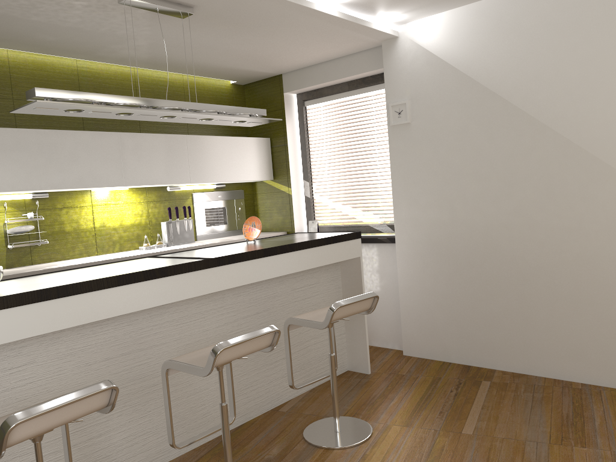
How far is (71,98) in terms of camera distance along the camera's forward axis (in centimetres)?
267

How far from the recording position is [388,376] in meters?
4.12

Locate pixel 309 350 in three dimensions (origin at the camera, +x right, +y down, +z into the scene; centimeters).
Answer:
(1, 89, 399)

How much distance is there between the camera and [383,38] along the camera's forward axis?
14.3 feet

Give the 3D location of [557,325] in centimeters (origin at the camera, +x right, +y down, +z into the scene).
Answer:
(176, 66, 376)

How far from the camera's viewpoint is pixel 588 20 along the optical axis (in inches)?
136

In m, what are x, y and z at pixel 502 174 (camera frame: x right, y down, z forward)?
(1.42, -0.42, 3.90)

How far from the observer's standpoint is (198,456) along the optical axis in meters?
3.08

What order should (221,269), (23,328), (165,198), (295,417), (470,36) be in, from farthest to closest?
1. (165,198)
2. (470,36)
3. (295,417)
4. (221,269)
5. (23,328)

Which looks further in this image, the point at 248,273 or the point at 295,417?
the point at 295,417

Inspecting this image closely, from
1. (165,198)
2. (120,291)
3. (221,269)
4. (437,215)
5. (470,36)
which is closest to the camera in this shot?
(120,291)

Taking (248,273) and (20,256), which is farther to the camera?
(20,256)

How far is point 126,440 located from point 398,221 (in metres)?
2.69

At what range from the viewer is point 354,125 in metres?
5.08

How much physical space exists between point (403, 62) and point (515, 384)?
2.61 metres

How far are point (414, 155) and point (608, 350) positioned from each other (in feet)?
6.50

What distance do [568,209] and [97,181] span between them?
11.2 feet

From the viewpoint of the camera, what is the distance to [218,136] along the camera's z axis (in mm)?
4994

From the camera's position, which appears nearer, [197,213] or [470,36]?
[470,36]

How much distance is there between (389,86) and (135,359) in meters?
2.93

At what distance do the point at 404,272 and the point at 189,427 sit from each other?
2203mm

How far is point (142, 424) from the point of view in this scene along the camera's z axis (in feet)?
9.59

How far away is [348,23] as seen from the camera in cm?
388
